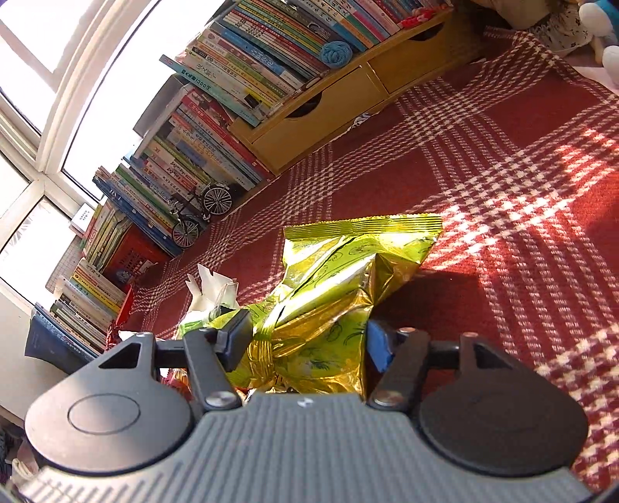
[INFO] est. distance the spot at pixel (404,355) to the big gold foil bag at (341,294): 6 centimetres
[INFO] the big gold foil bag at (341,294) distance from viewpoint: 14 centimetres
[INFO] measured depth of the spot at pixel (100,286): 66 centimetres
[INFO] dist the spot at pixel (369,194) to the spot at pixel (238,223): 27 centimetres
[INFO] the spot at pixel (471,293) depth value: 16 centimetres
